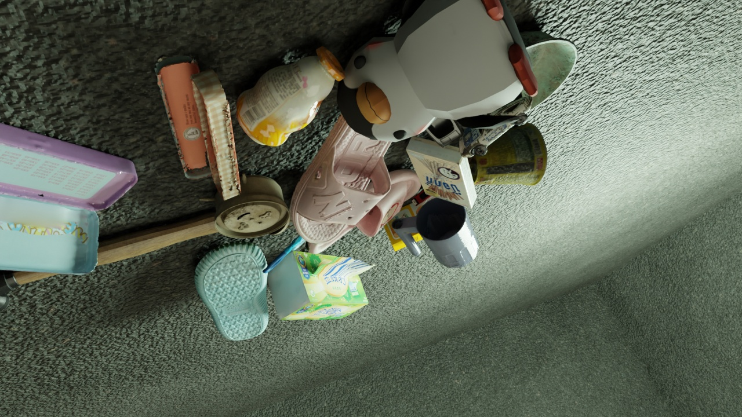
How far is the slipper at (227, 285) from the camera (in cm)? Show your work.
Edge pixels: (235, 242), (235, 341)
Real span across the line of sight ≈ 16.4 cm
Span in pixels = 341 − 242 = 99 px
Focal length ≈ 530 px
Depth = focal length × real span ÷ span in pixels = 530 × 16.4 ÷ 99 = 87.8 cm
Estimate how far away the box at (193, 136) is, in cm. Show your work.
Edge pixels: (182, 56), (224, 200)
Real span across the line of sight ≈ 14.9 cm
Span in pixels = √((224 − 182)² + (200 − 56)²) = 150 px
Depth = focal length × real span ÷ span in pixels = 530 × 14.9 ÷ 150 = 52.6 cm
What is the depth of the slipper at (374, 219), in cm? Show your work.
Edge pixels: (316, 253), (413, 170)
Real span across the line of sight ≈ 19.1 cm
Span in pixels = √((413 − 316)² + (253 − 170)²) = 128 px
Depth = focal length × real span ÷ span in pixels = 530 × 19.1 ÷ 128 = 79.1 cm
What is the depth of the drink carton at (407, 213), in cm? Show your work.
Edge pixels: (430, 196), (395, 251)
Real span across the line of sight ≈ 11.8 cm
Span in pixels = √((430 − 395)² + (251 − 196)²) = 65 px
Depth = focal length × real span ÷ span in pixels = 530 × 11.8 ÷ 65 = 96.2 cm
